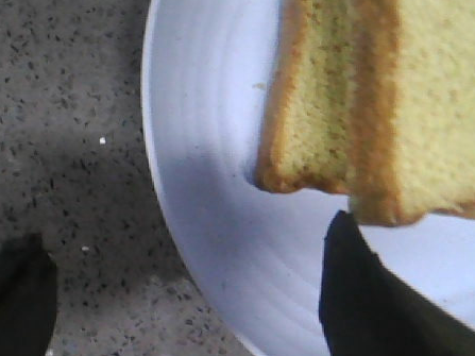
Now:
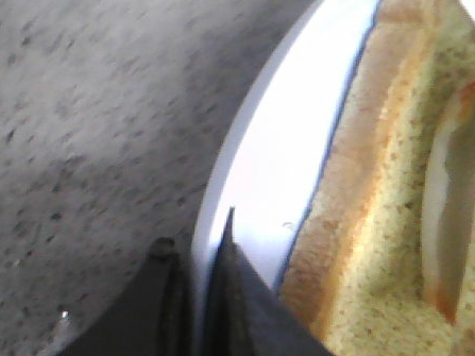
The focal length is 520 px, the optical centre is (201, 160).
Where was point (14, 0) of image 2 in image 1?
out of view
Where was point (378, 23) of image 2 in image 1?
out of view
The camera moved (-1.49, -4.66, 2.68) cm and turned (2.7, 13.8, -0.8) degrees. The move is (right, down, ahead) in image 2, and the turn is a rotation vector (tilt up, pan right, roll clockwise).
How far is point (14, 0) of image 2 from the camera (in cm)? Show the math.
In image 1: out of view, so can't triangulate
Depth ≈ 15.2 cm
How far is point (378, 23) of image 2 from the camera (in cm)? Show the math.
In image 1: out of view, so can't triangulate
Depth ≈ 16.8 cm
